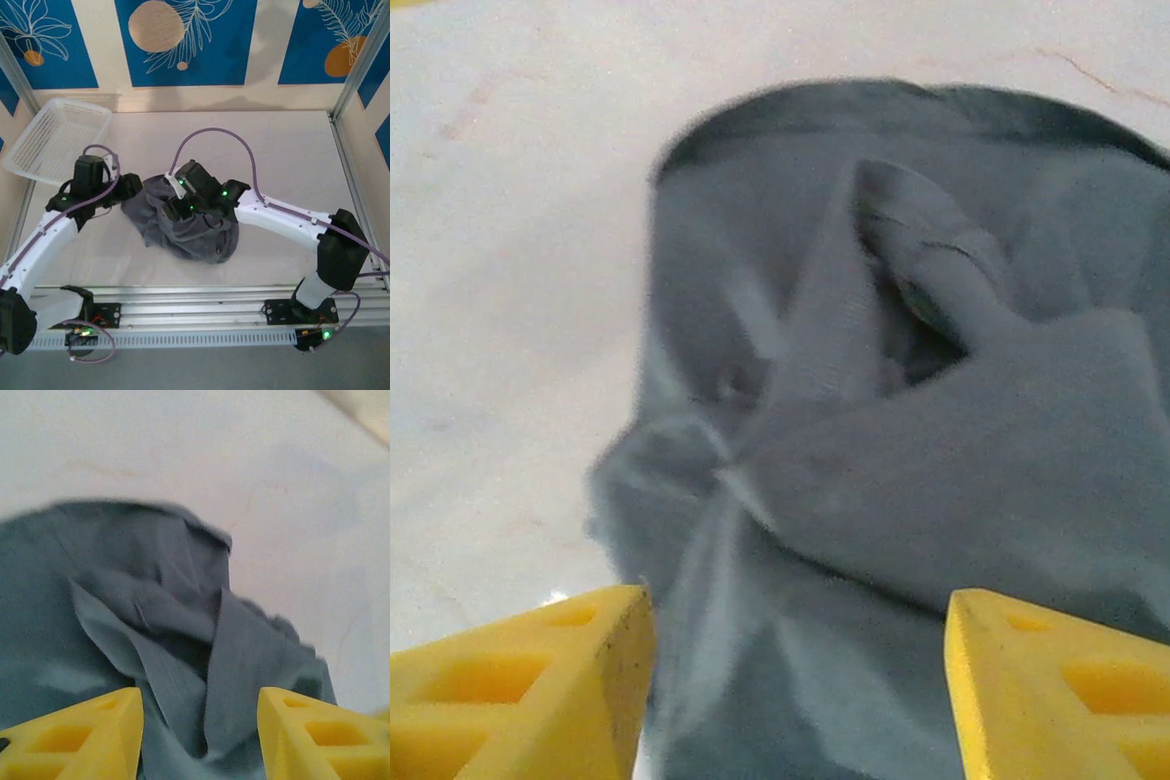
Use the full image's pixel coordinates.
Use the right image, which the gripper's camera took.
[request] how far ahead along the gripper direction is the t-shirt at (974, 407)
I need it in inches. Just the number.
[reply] 2.9
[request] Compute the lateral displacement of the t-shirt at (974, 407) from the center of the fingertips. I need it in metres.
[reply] right 0.044
